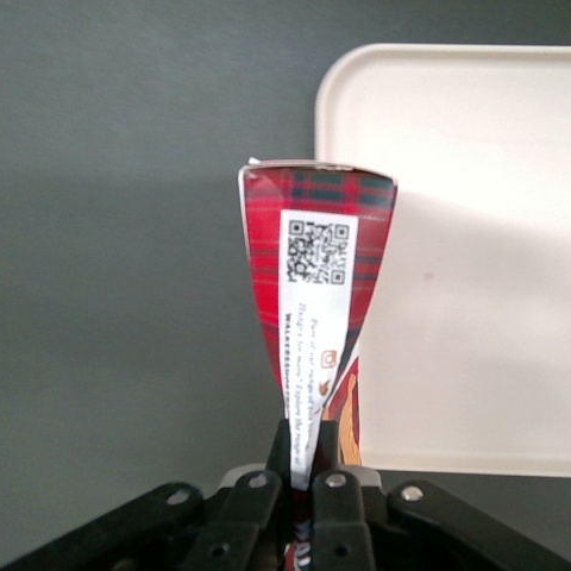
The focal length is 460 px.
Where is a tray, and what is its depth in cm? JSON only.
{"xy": [540, 332], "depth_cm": 29.6}
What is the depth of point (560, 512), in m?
0.335
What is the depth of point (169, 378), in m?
0.319
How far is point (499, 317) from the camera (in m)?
0.294
